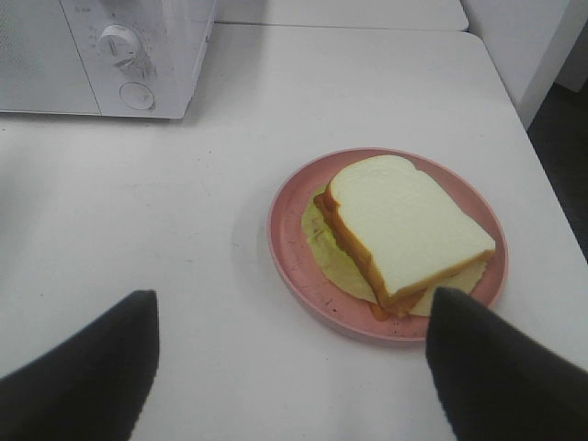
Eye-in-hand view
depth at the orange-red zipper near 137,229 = Orange-red zipper not visible
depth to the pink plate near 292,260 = 405 mm
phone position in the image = Not in this picture
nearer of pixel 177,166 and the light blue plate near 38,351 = Not in this picture
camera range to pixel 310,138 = 523 mm
